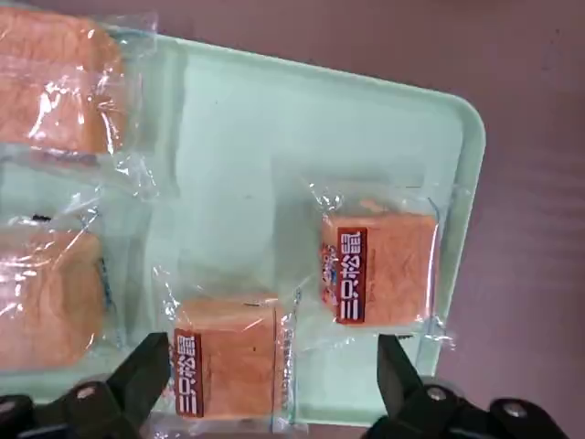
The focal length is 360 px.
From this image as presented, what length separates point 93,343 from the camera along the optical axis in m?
0.262

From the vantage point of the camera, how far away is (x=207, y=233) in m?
0.260

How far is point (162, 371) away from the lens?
0.134 m

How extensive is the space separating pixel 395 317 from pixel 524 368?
0.534 ft

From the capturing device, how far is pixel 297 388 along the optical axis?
28.6cm

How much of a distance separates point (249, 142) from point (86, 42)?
0.361ft

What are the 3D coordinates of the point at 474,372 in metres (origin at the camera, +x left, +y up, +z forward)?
(-0.155, -0.127, 0.301)

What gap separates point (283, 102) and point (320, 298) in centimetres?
14.9

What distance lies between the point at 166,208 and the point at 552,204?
0.997 feet

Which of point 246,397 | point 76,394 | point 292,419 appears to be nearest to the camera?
point 76,394

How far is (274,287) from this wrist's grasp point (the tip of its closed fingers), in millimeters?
115

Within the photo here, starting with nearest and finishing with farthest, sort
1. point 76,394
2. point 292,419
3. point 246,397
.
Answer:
point 76,394
point 246,397
point 292,419

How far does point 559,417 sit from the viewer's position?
317 mm

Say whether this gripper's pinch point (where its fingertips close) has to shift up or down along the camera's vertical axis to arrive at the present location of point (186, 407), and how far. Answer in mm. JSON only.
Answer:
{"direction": "down", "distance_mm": 65}

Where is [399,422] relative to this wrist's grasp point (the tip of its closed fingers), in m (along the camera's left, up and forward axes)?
(-0.032, 0.007, -0.078)

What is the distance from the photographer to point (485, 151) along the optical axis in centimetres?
27.4

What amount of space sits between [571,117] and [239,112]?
0.259 metres

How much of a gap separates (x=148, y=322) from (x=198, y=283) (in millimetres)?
48

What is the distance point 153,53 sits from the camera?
238 millimetres

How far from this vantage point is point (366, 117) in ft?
0.854

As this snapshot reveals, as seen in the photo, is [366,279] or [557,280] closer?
[366,279]

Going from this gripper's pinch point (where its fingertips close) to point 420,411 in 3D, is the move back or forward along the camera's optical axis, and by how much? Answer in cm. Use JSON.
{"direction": "back", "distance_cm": 6.8}

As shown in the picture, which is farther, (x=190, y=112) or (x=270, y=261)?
(x=270, y=261)

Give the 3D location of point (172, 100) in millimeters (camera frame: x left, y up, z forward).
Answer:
(84, 86, 245)

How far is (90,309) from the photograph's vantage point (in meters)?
0.239

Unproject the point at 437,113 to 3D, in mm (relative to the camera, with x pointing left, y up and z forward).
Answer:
(-108, 83, 265)
